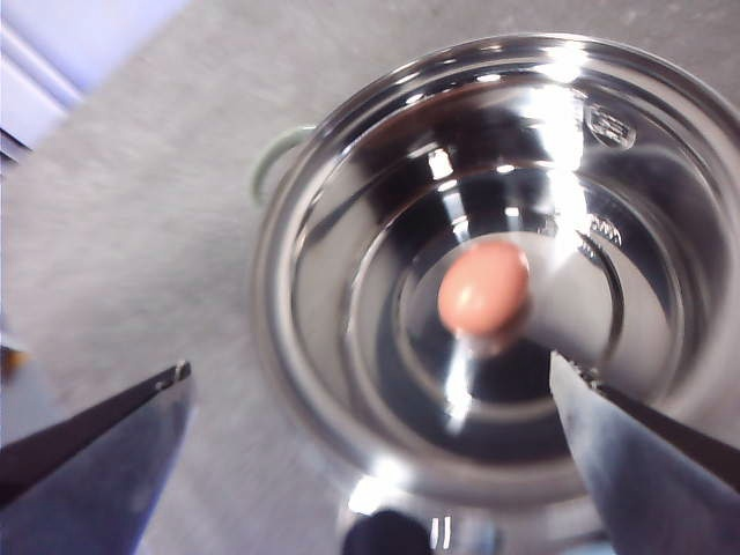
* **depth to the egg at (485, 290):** 27 cm.
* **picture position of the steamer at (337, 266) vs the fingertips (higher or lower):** Higher.
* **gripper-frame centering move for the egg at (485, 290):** Right 6 cm / down 3 cm.
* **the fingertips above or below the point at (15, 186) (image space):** Below.
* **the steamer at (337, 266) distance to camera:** 30 cm.
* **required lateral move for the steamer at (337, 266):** Left.
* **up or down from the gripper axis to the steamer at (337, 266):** Down.
